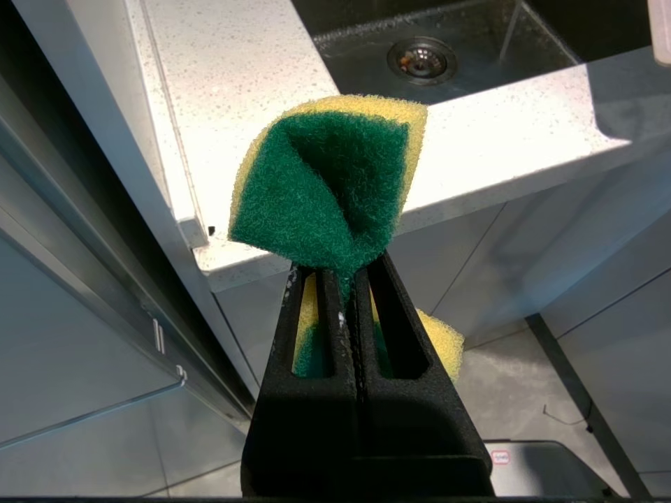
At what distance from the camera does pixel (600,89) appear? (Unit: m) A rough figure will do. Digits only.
0.44
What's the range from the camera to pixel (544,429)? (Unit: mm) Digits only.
1140
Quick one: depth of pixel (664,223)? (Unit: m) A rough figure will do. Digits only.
0.76
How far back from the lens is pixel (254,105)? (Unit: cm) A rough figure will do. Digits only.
41
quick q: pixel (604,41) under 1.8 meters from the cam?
Yes
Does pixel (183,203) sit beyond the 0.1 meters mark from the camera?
Yes
